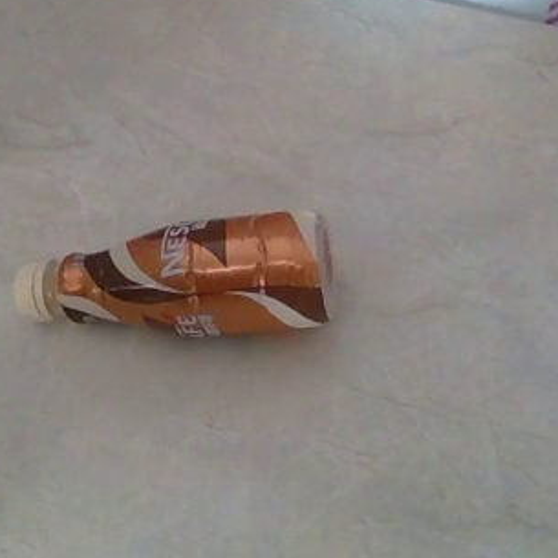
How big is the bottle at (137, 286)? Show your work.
Real size ≈ 16.3 cm
Edge pixels: (17, 300), (330, 266)
Size in the image = √((330 − 17)² + (300 − 266)²) = 315 px
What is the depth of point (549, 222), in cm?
39.4
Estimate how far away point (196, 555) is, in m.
0.309
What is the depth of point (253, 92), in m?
0.497
